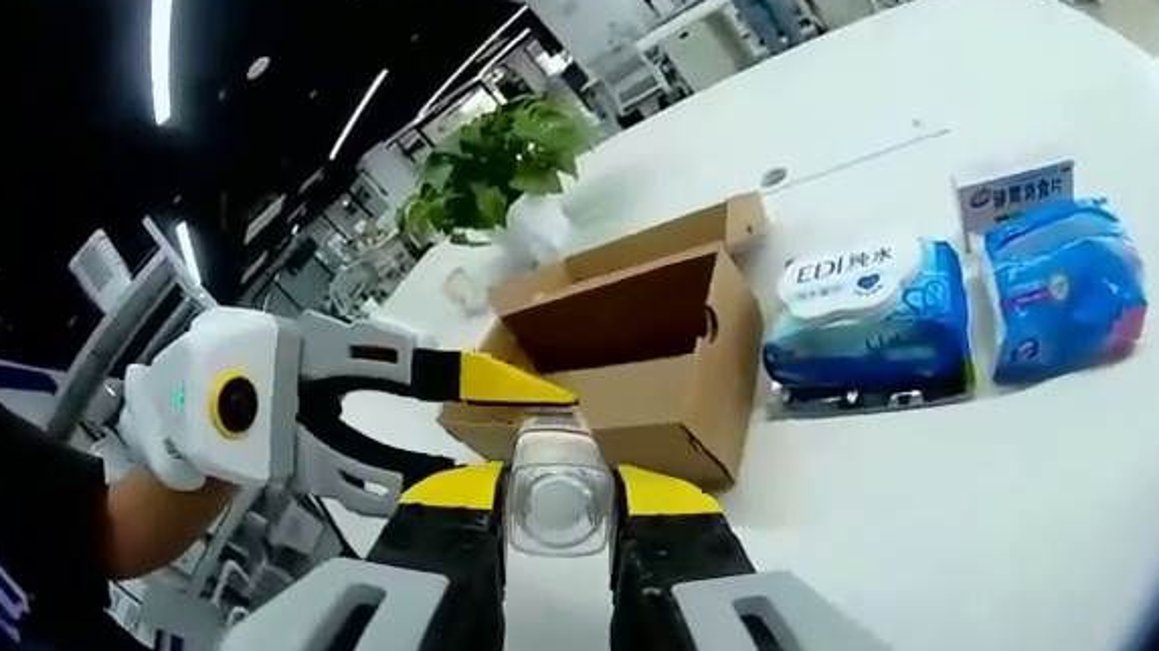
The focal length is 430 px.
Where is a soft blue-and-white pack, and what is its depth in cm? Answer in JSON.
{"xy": [874, 314], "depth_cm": 20.2}
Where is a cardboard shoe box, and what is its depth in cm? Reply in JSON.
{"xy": [646, 324], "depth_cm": 40.1}
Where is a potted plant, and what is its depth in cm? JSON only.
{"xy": [492, 178], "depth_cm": 71.1}
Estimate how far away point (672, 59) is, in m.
2.881
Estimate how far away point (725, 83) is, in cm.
94.3
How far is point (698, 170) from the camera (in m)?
0.666
